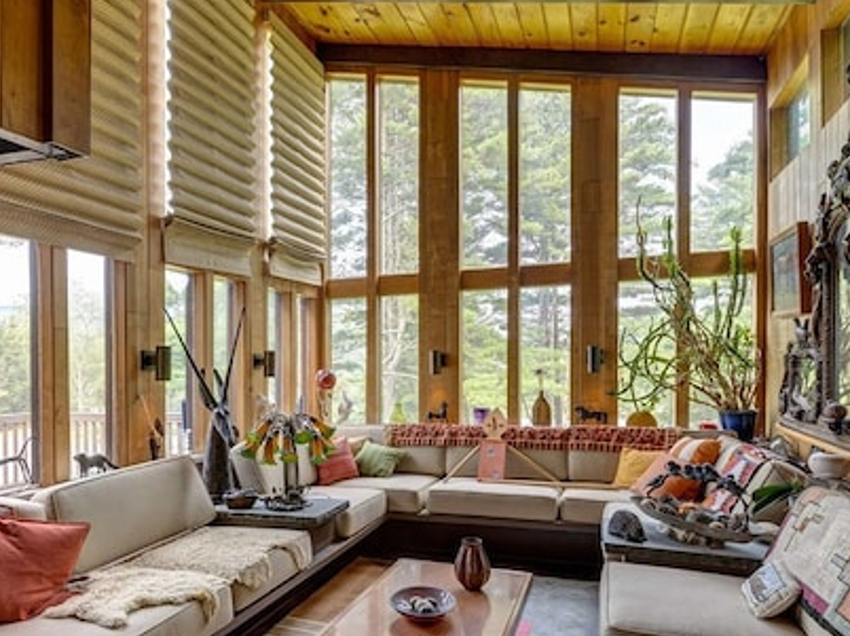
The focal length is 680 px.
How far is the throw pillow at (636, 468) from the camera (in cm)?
487.1
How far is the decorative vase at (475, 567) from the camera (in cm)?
280.5
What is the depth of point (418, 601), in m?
2.59
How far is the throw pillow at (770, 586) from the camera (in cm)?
246.1
